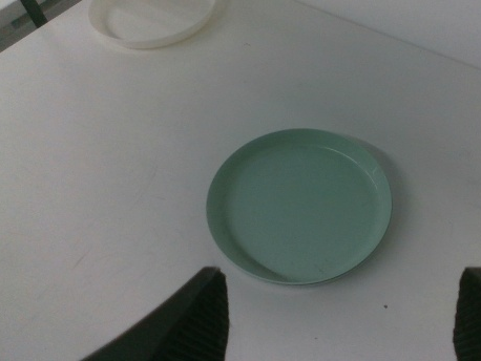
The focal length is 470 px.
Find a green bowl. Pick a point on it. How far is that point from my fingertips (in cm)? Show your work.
Where the fingertips would meet: pixel (340, 302), depth: about 11.9 cm
Green bowl: pixel (298, 203), depth: about 49.0 cm
Forward = object depth - fingertip depth = 49.0 - 11.9 = 37.1 cm
Right of the fingertips: about -2.0 cm
Down from the fingertips: about -0.3 cm
Total distance = sqrt(forward^2 + right^2 + down^2) = sqrt(37.1^2 + (-2.0)^2 + (-0.3)^2) = 37.2 cm
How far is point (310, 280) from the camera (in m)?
0.427
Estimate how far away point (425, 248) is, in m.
0.457
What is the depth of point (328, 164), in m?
0.520
